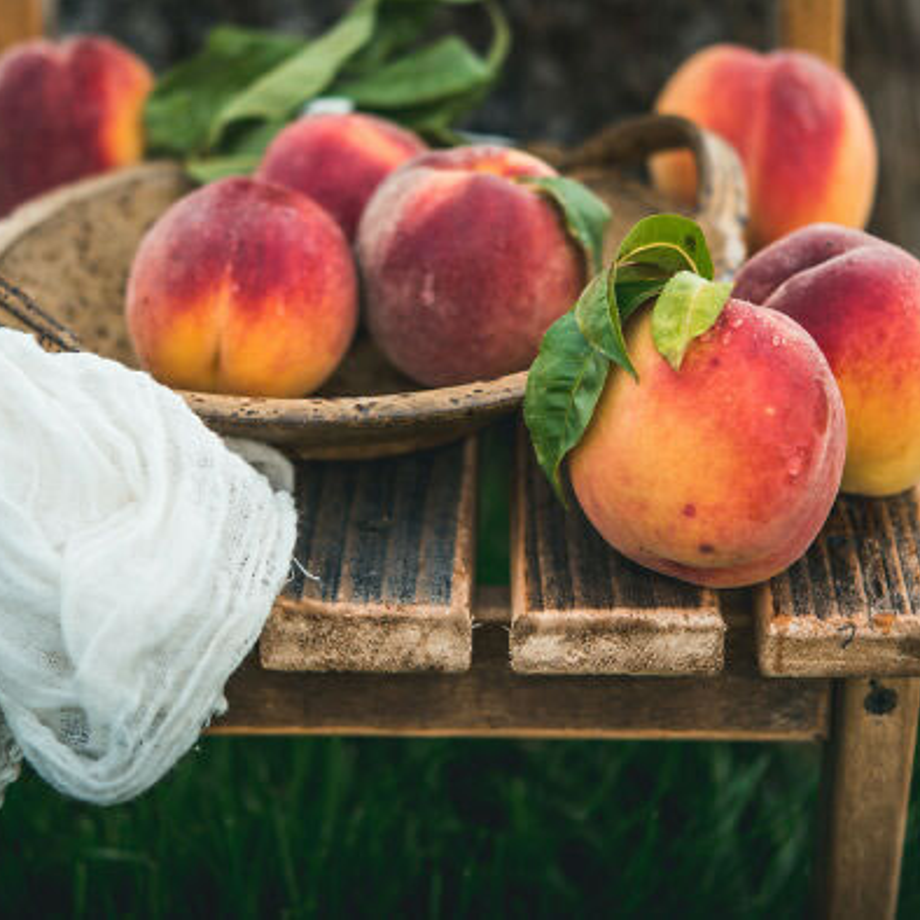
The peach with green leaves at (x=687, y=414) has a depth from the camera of 52 centimetres.
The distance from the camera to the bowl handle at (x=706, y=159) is 68 centimetres.
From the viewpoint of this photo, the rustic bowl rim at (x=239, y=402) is 57 centimetres away.
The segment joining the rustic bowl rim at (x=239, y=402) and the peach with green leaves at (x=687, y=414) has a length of 13 centimetres.
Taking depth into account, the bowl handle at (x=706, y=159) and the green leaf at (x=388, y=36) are 16 centimetres apart.
